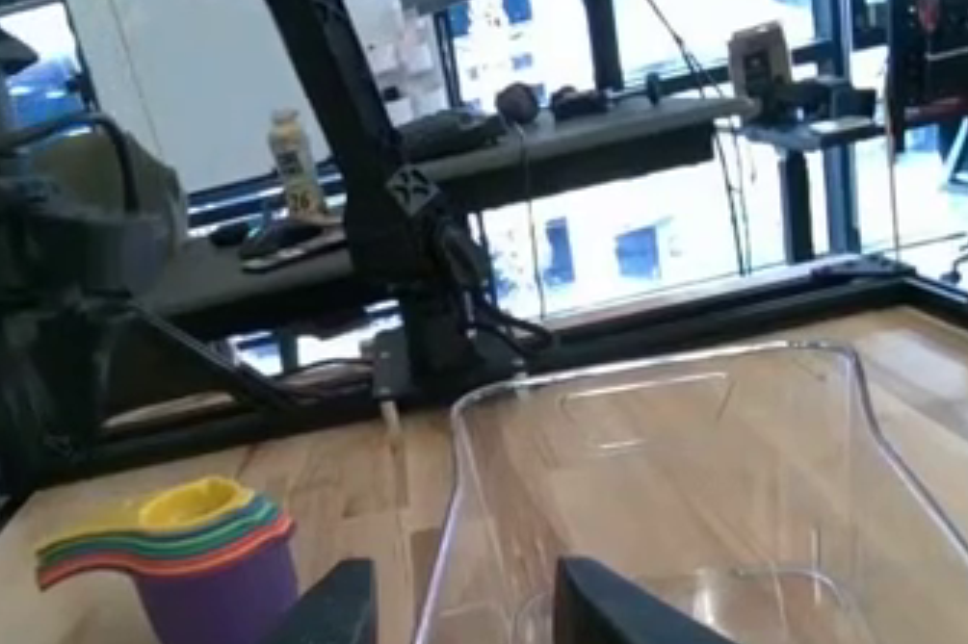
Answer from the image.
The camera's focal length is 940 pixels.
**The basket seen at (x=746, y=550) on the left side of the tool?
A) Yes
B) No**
B

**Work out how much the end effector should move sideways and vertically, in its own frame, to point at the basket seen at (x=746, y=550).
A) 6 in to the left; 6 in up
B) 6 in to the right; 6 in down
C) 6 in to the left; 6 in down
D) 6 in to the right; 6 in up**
B

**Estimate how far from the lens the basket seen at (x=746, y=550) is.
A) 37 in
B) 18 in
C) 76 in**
B

